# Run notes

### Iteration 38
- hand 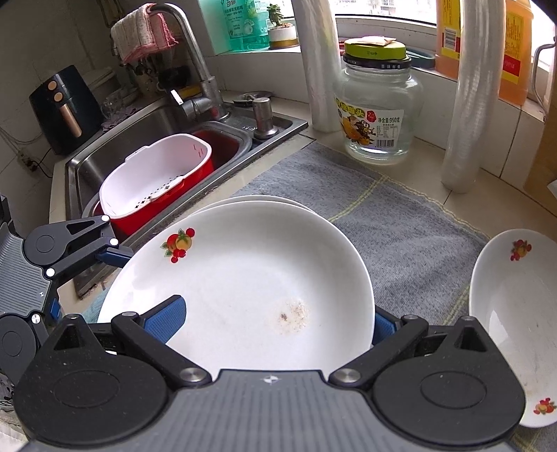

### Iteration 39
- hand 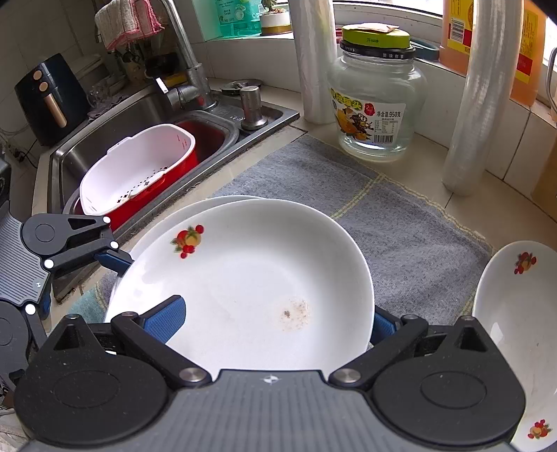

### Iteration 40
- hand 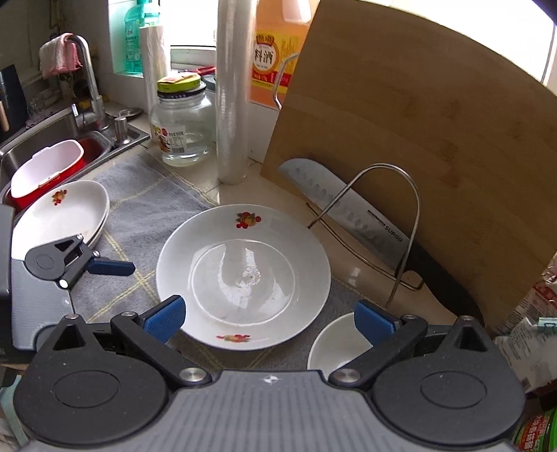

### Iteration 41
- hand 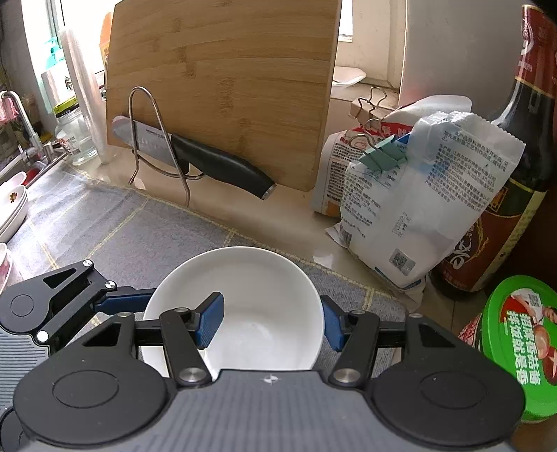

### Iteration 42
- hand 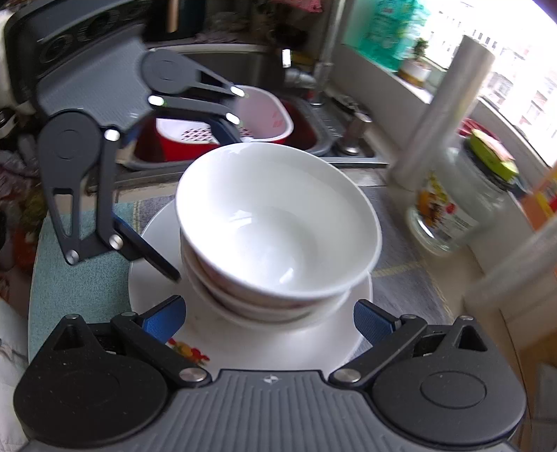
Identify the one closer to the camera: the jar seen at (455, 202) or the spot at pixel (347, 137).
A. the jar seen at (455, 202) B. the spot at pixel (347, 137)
A. the jar seen at (455, 202)
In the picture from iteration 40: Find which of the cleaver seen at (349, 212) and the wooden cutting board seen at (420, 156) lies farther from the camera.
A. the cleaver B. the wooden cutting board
A. the cleaver
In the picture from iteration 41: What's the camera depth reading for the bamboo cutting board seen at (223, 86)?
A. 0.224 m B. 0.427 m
A. 0.224 m
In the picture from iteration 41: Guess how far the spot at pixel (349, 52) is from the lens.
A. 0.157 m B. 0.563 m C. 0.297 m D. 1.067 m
C. 0.297 m
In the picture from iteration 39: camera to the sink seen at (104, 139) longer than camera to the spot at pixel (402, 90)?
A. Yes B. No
A. Yes
